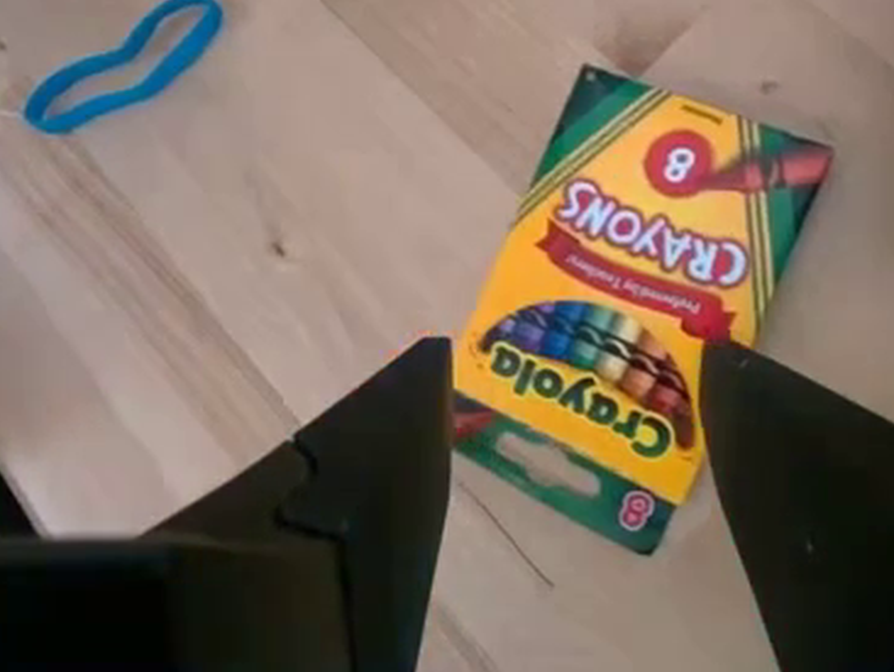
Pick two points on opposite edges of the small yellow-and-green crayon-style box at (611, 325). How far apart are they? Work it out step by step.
Actual size ≈ 11.3 cm
Edge pixels: (537, 497), (706, 107)
Size in the image = √((706 - 537)² + (497 - 107)²) = 425 px
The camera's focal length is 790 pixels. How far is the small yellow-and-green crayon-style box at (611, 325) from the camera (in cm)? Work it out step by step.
Distance = focal length × actual size / size in the image = 790 × 11.3 / 425 = 21.0 cm
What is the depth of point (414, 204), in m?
0.24
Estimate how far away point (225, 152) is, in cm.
25.8
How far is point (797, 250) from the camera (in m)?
0.21
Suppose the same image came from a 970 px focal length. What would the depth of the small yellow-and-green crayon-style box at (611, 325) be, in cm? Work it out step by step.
Distance = focal length × actual size / size in the image = 970 × 11.3 / 425 = 25.8 cm
